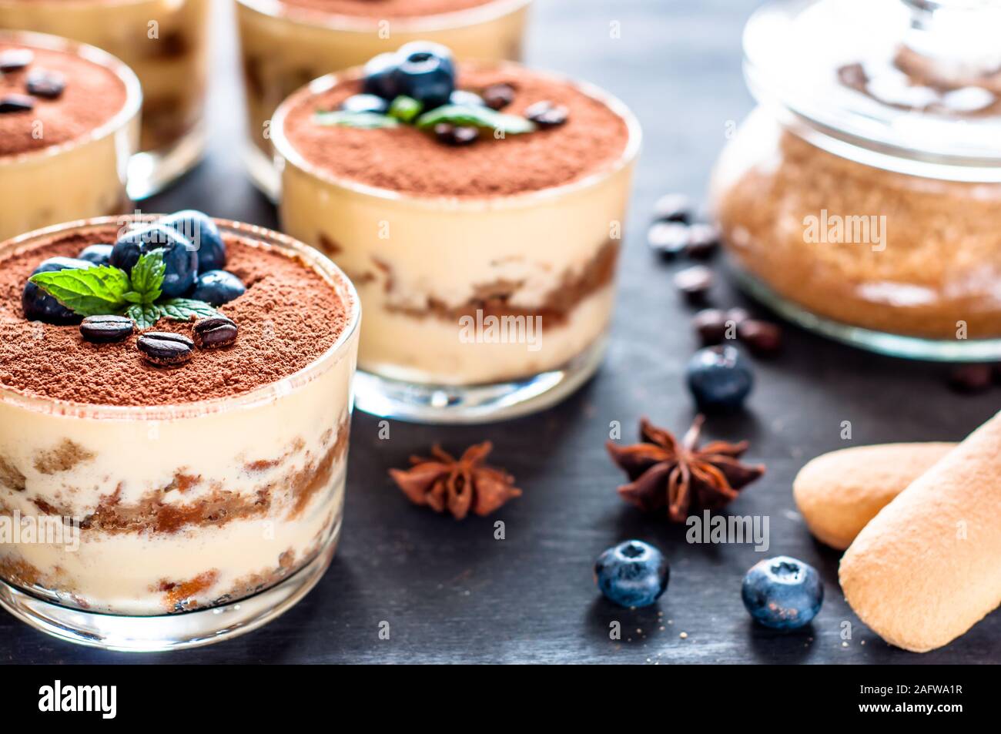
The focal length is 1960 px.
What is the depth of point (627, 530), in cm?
40.3
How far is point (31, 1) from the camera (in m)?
0.496
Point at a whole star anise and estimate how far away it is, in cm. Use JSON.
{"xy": [681, 470], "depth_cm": 40.8}
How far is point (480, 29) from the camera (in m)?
0.499
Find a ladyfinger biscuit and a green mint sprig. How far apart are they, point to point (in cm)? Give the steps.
Ladyfinger biscuit: at (857, 484), depth ≈ 39.6 cm
Green mint sprig: at (430, 119), depth ≈ 43.8 cm
Offset across the image ≈ 11.9 cm
Depth offset = 43.8 - 39.6 = 4.2 cm
Distance = √(offset across the image² + depth offset²) = √(11.9² + 4.2²) = 12.6 cm
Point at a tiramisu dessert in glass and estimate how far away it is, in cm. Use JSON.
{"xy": [463, 226], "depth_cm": 41.0}
